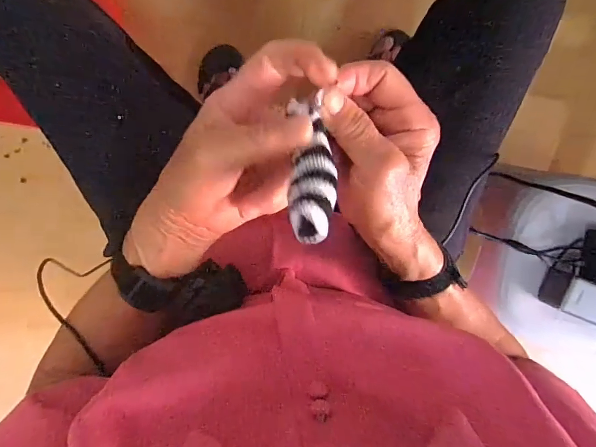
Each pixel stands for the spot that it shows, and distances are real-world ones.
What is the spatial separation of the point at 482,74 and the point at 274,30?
56.3 centimetres

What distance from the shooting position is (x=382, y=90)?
0.742ft

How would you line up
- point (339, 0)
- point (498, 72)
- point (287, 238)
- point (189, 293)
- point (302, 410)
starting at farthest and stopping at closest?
point (339, 0) → point (498, 72) → point (287, 238) → point (189, 293) → point (302, 410)

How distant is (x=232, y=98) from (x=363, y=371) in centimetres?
18.5

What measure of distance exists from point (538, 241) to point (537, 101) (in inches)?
17.32

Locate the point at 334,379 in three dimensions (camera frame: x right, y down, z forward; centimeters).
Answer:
(2.3, 9.7, 23.7)

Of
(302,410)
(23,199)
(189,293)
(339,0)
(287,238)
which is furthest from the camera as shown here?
(23,199)

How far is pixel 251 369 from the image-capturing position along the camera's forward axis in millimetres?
234

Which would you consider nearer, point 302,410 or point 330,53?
point 302,410

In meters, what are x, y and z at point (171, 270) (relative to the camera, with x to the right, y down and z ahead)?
(-0.090, 0.033, 0.272)

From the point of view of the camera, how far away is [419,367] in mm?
242

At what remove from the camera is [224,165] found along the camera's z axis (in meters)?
0.206

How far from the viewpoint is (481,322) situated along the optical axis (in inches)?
13.02

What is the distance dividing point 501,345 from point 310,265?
0.182 m

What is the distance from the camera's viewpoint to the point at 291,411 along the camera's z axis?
214 millimetres

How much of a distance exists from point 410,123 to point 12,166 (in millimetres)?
930

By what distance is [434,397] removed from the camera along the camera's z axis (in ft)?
0.754

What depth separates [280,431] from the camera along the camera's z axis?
0.201m

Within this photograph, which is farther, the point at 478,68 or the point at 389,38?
the point at 389,38

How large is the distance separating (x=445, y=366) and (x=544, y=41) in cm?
34.7

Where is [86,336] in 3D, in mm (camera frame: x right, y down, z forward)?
(-162, 87, 293)

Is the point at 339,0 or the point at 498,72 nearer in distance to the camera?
the point at 498,72

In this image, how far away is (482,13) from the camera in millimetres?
404
